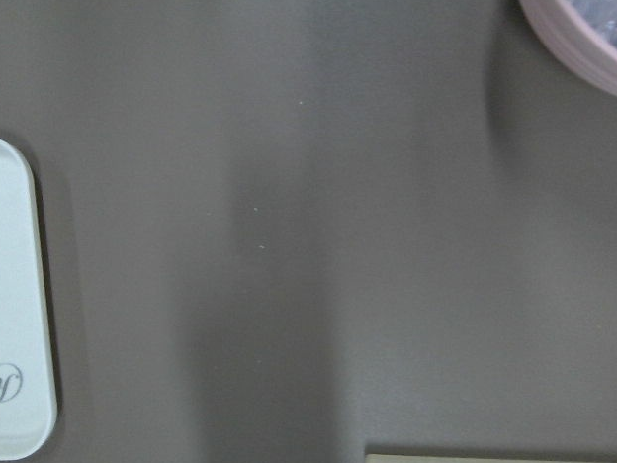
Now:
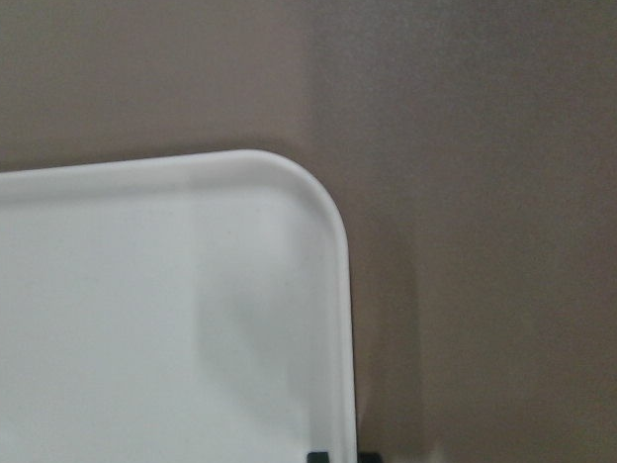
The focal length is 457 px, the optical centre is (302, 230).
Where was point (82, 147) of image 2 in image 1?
out of view
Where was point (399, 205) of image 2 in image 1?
[56, 164]
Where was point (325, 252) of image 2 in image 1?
[24, 189]
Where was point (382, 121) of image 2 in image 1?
[46, 124]
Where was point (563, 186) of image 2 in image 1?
[121, 151]
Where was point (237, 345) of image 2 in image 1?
out of view
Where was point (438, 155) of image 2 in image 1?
[71, 139]
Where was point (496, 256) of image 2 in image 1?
[98, 184]
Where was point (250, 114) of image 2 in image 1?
out of view
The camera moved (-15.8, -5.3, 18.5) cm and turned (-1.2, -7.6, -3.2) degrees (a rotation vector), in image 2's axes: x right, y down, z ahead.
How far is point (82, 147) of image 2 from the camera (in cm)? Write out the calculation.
Same point in image 1: out of view, so can't triangulate
Estimated depth ≈ 18.4 cm
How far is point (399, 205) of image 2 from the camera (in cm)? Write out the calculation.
Same point in image 1: (56, 164)
Lens distortion: small
With the camera's turn undone = (56, 164) rotated by (1.2, 7.6, 3.2) degrees = (133, 147)
Parallax in x = 133 - 399 = -266 px
Pixels from centre = 133 - 302 = -169 px
Depth = (focal length * move right - pixels from centre * move ahead) / parallax = (457 * (-15.8) - (-169) * 18.5) / (-266) = (-7220.6 - (-3126.5)) / (-266) = -4094.1 / (-266) = 15.4 cm
